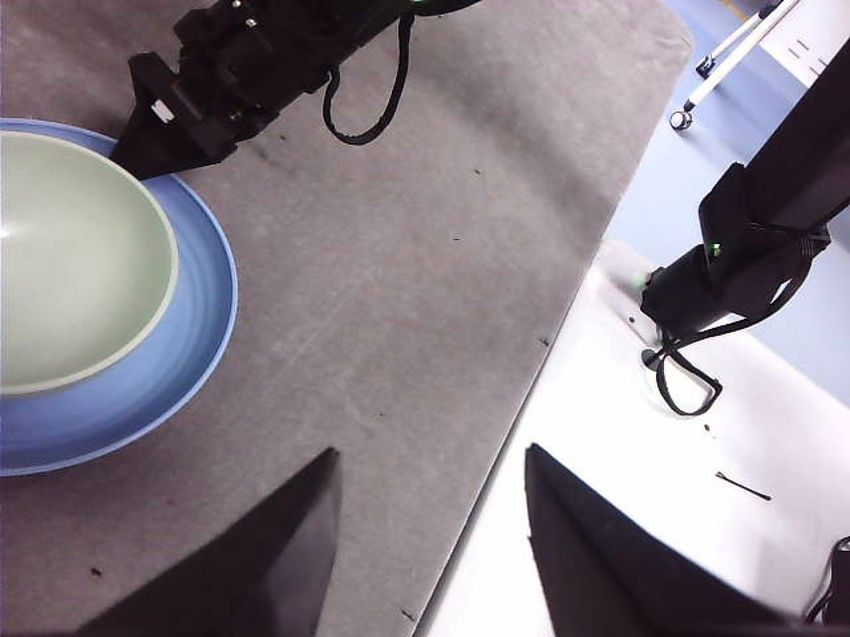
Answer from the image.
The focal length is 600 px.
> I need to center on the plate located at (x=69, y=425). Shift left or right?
Easy: left.
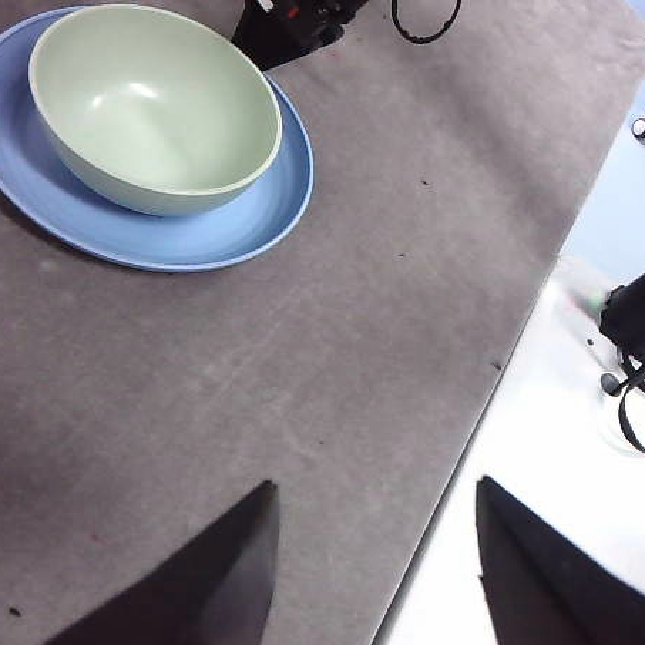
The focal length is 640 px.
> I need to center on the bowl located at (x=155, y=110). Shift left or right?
Easy: left.
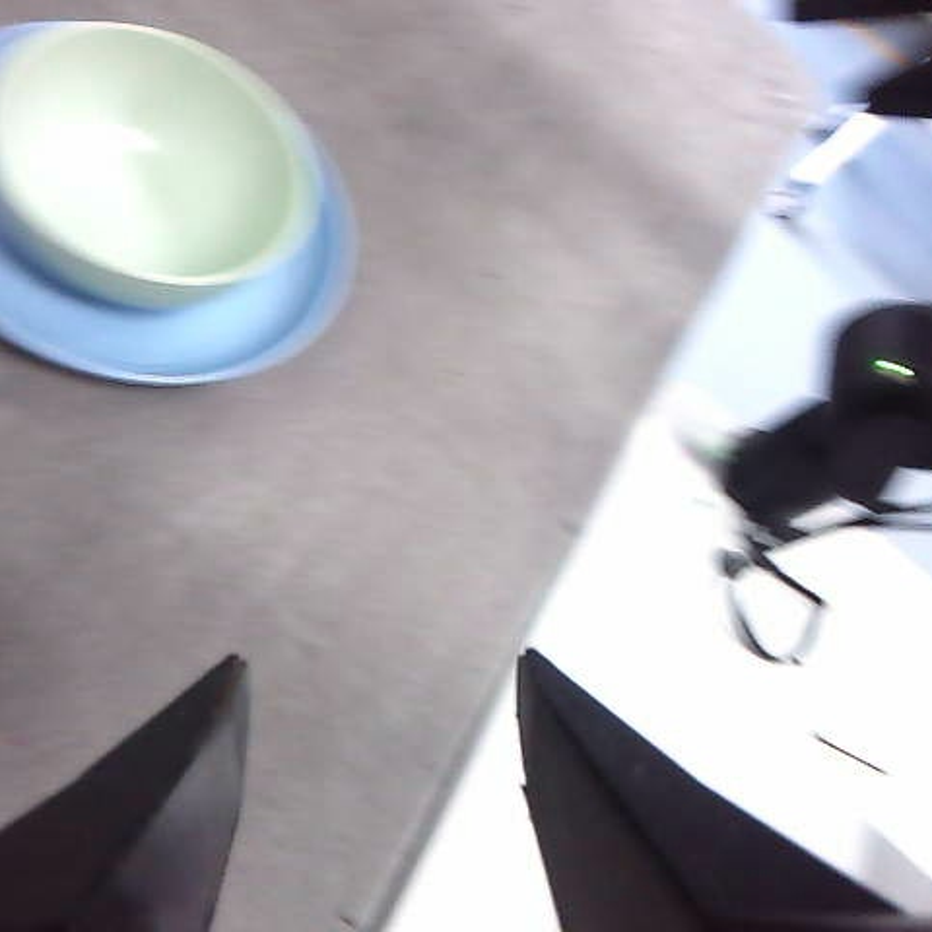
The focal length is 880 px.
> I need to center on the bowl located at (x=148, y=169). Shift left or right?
Easy: left.
